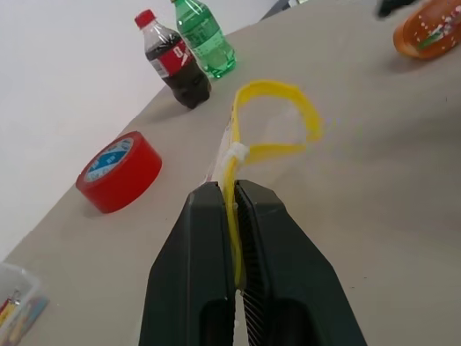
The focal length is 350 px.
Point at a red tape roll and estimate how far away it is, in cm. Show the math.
Pixel: (118, 170)
Opposite edges: (91, 202), (149, 144)
Span in pixels = √((149 - 91)² + (202 - 144)²) = 82 px
Real span ≈ 10.8 cm
Distance = focal length · real span / span in pixels = 350 · 10.8 / 82 = 46.1 cm
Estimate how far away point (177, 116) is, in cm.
57.8
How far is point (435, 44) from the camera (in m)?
0.293
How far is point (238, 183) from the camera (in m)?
0.091
